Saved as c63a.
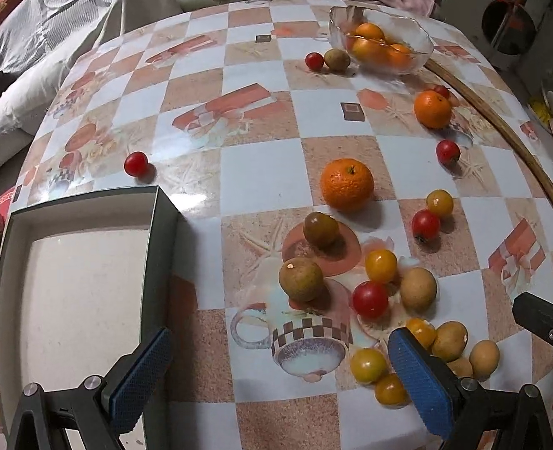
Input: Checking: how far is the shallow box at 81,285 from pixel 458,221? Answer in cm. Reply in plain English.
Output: I'd say 31.2 centimeters.
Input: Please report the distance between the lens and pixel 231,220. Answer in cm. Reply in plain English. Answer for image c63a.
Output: 17.9 centimeters.
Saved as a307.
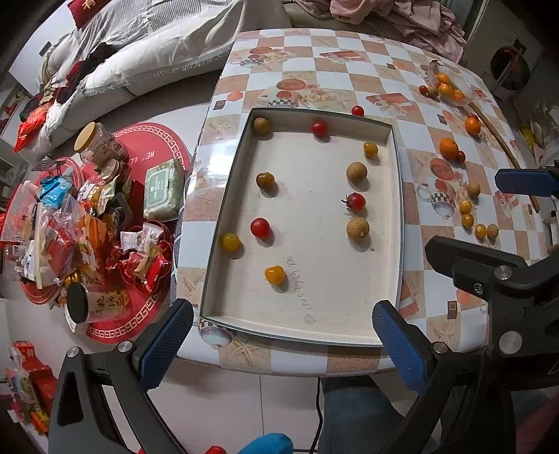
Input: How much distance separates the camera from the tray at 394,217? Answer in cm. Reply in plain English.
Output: Approximately 24.1 centimeters.
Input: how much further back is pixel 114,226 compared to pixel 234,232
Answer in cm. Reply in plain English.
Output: Around 16.9 centimeters, I think.
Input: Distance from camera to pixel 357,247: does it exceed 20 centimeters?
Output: yes
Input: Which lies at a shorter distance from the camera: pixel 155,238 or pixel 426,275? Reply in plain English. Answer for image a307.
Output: Pixel 426,275 is closer to the camera.
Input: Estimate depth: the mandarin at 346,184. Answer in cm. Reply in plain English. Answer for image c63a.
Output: The mandarin at 346,184 sits about 15.4 centimeters away.
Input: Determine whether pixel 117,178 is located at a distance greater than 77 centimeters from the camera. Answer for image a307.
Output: no
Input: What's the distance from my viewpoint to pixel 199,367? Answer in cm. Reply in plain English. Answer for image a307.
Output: Estimated at 73.4 centimeters.
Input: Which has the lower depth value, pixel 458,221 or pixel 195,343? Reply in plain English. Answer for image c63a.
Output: Pixel 195,343 is closest.
